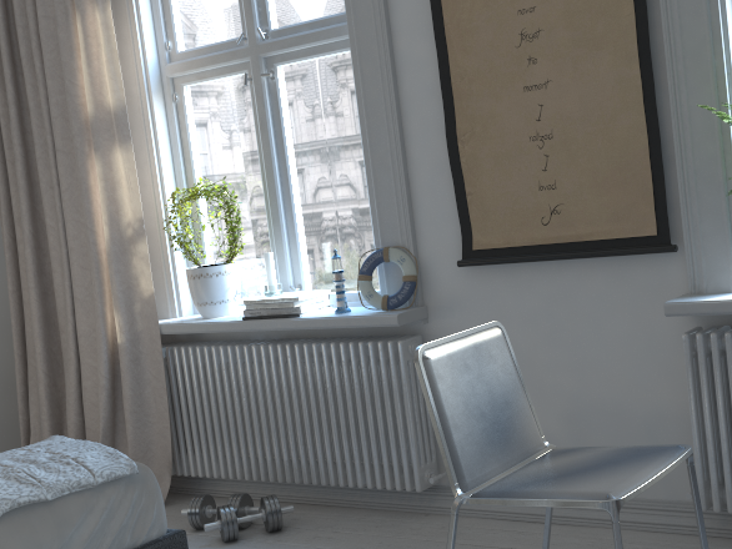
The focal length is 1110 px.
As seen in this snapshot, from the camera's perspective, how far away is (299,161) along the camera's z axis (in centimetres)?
437

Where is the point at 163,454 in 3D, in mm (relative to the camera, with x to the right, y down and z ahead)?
(-831, 742, 4601)

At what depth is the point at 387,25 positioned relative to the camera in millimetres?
3872

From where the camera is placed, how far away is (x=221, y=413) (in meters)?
4.43

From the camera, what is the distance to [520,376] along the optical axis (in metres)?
2.95

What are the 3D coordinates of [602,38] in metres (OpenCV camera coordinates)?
(0.73, -0.73, 3.37)

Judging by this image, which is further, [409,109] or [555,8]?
[409,109]

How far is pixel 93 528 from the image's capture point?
282 centimetres

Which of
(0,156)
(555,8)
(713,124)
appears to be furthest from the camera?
(0,156)

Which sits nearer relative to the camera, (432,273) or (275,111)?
(432,273)

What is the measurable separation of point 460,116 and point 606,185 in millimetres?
576

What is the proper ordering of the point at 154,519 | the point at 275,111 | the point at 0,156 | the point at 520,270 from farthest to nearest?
the point at 0,156, the point at 275,111, the point at 520,270, the point at 154,519

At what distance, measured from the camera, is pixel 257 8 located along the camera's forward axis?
4.36 metres

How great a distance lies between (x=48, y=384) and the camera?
4776mm

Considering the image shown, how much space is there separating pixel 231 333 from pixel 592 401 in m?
1.61

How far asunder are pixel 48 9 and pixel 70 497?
247cm

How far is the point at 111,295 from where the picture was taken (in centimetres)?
462

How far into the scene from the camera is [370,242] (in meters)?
4.22

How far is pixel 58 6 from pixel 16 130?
57 cm

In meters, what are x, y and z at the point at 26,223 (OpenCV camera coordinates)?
(-1.43, -0.21, 4.76)

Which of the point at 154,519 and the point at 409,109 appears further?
the point at 409,109

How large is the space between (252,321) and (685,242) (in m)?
1.68

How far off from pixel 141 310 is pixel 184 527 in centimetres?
89
